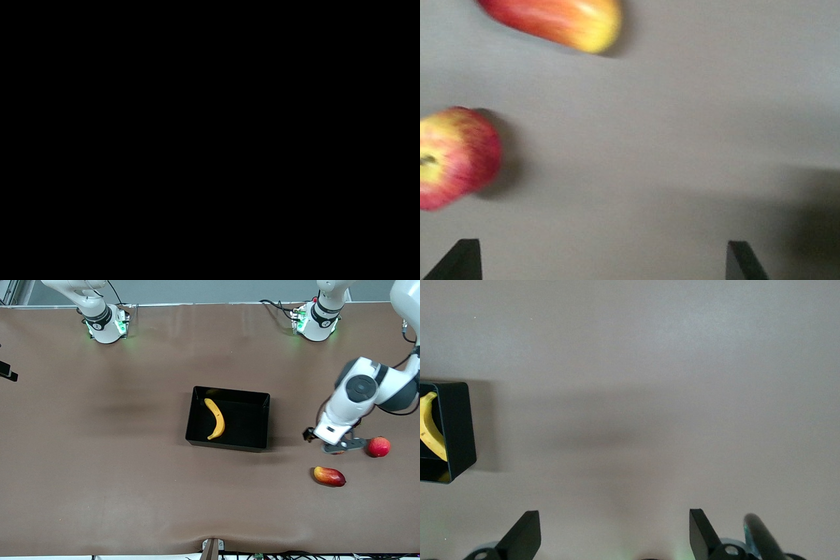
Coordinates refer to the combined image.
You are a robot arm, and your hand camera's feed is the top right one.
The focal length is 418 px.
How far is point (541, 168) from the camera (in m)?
0.335
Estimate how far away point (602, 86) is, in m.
0.325
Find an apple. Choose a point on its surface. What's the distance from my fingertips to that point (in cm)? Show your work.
Where the fingertips would meet: pixel (603, 262), depth: about 16.4 cm
Apple: pixel (441, 159), depth: about 27.8 cm
Ahead = object depth - fingertip depth = 27.8 - 16.4 = 11.4 cm
Right of the fingertips: about -11.6 cm
Down from the fingertips: about -2.6 cm
Distance = sqrt(ahead^2 + right^2 + down^2) = sqrt(11.4^2 + (-11.6)^2 + (-2.6)^2) = 16.5 cm
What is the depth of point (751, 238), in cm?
32.0
